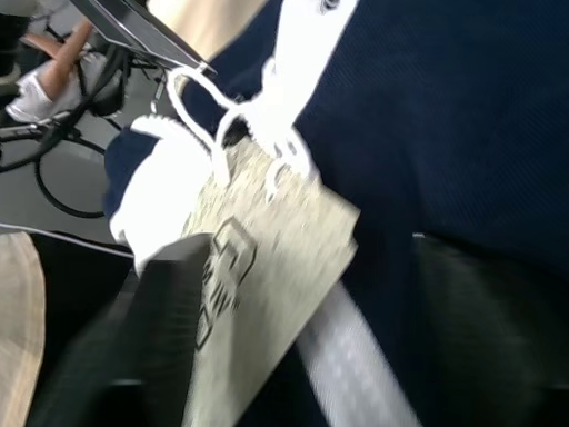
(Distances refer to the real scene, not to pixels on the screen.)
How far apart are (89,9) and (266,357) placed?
139 mm

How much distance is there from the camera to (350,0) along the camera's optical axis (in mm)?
111

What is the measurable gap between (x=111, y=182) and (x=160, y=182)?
48 millimetres

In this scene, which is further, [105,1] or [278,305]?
[105,1]

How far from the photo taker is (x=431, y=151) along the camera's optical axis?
3.42 inches

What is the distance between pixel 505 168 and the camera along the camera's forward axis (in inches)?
2.99

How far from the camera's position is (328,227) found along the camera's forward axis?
0.095m

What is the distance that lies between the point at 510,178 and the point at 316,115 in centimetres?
5.5

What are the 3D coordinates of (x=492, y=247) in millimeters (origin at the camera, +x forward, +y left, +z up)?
(77, -37, -6)

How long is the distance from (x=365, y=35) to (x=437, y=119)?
33 mm

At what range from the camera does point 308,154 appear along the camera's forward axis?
0.349 feet

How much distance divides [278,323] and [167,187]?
0.080 m

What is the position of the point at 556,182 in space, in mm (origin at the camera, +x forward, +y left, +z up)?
(70, -44, 5)

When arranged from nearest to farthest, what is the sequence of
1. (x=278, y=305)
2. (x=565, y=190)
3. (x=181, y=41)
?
(x=565, y=190)
(x=278, y=305)
(x=181, y=41)

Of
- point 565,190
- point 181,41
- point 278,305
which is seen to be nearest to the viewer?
point 565,190

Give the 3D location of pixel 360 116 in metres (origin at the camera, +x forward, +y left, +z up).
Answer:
(0.105, -0.018, 0.023)

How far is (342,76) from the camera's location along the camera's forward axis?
0.110 metres

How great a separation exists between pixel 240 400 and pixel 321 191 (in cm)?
4.9

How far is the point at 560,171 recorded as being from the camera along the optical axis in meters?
0.070

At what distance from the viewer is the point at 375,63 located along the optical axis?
3.98 inches

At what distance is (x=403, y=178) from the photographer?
0.093 m

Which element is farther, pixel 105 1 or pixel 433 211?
pixel 105 1

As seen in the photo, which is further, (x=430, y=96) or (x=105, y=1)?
(x=105, y=1)
